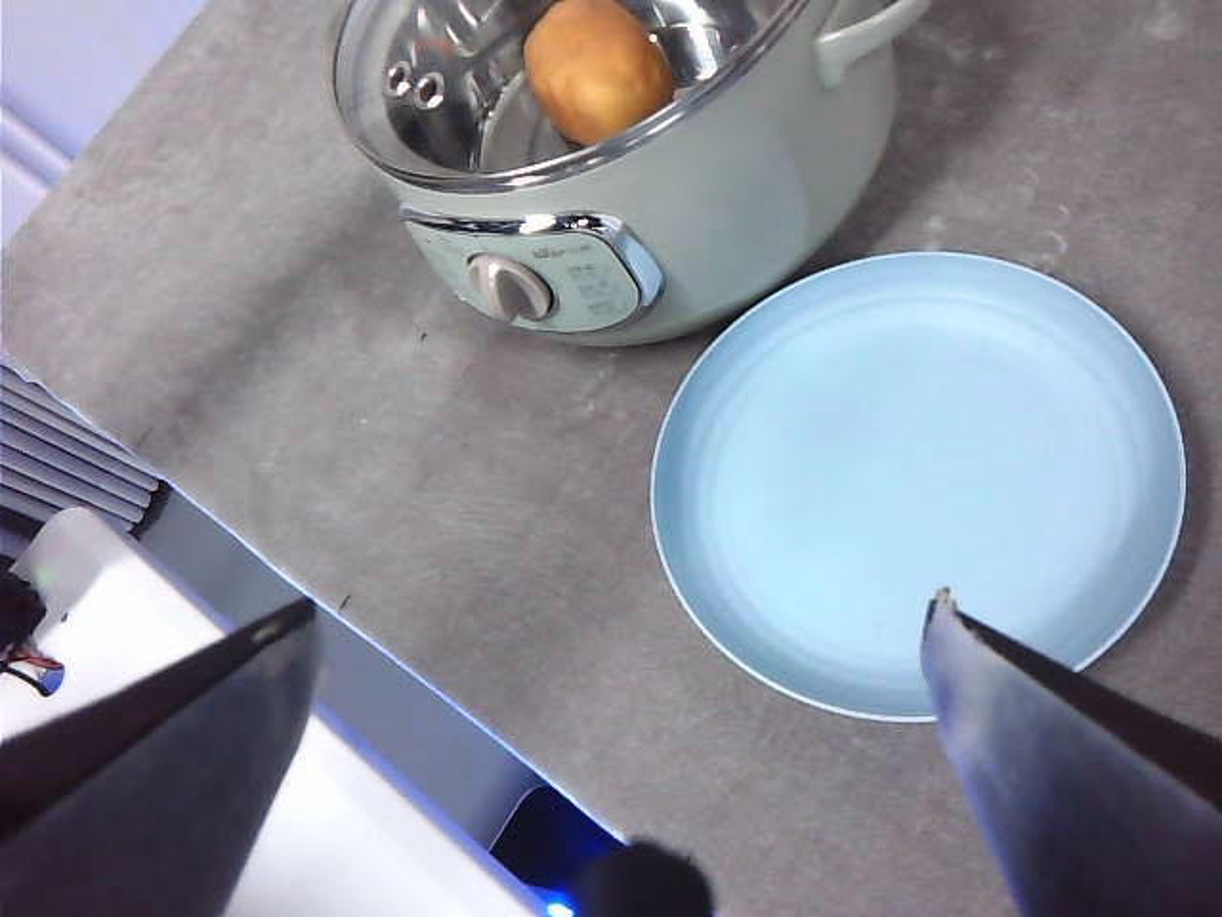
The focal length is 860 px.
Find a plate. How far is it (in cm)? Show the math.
Pixel: (917, 480)
Edge pixels: (663, 567), (1169, 396)
Size in the image = sqrt((1169 - 663)^2 + (567 - 396)^2) = 534 px
True size: about 20.2 cm
Distance from the camera = focal length * true size / size in the image = 860 * 20.2 / 534 = 32.5 cm
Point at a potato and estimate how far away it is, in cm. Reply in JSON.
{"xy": [596, 65], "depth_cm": 38.8}
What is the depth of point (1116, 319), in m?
0.359
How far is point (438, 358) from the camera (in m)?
0.489
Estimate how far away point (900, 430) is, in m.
0.368
